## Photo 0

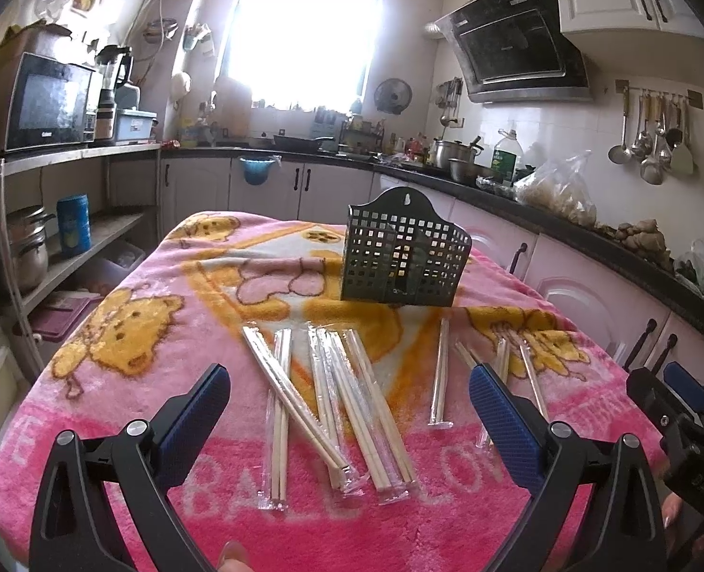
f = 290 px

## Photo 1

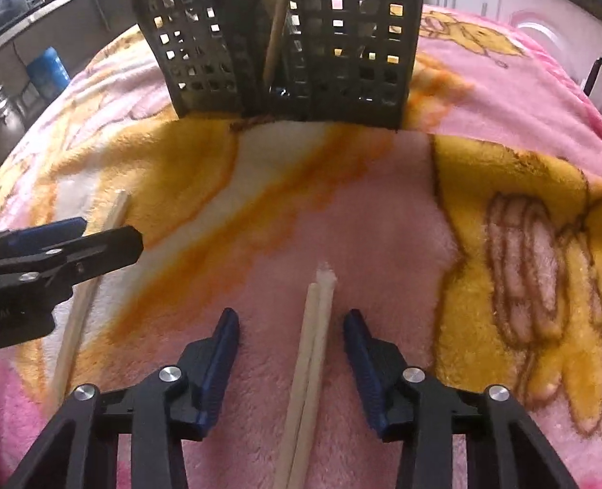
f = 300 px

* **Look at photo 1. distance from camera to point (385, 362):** 8.6 cm.
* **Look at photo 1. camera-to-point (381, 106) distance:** 16.3 cm.
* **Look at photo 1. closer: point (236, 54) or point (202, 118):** Point (236, 54).
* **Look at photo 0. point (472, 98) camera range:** 144.2 cm.
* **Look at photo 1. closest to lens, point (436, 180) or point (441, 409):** Point (441, 409).
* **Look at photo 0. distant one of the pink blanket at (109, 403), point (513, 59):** Point (513, 59).
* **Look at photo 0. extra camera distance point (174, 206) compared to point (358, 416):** 120.0 cm.
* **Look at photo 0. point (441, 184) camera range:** 99.8 cm.
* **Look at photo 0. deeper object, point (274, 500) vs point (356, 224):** Point (356, 224).
